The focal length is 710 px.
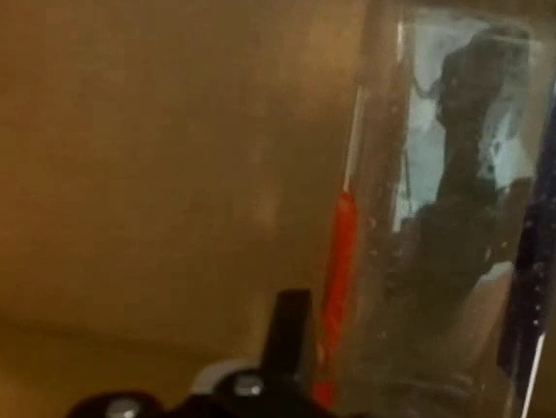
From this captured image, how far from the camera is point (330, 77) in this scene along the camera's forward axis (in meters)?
0.236

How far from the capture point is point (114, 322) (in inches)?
10.20

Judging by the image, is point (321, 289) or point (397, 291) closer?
point (397, 291)

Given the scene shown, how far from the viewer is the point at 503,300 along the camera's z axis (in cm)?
19.1

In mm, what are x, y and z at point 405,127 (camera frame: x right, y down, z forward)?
(33, -21, 184)

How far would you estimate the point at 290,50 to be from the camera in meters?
0.236

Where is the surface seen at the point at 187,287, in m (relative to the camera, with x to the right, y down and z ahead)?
(-0.031, 0.027, 0.253)

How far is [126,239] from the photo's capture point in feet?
0.832

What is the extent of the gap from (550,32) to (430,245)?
0.202 feet

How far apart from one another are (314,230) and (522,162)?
0.086 m

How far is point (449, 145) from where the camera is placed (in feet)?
0.594

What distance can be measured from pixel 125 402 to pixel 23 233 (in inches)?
6.35

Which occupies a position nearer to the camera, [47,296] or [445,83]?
[445,83]

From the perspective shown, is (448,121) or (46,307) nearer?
(448,121)

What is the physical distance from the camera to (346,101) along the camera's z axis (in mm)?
236

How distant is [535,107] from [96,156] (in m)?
0.146

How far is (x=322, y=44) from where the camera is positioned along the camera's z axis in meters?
0.234
